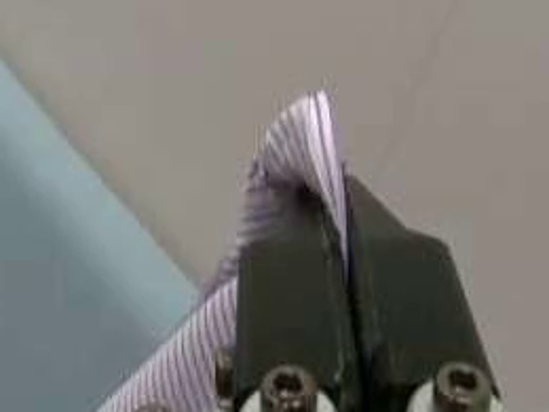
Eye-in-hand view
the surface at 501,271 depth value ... 67 centimeters
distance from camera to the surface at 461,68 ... 68 centimeters
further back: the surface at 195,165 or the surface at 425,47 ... the surface at 195,165
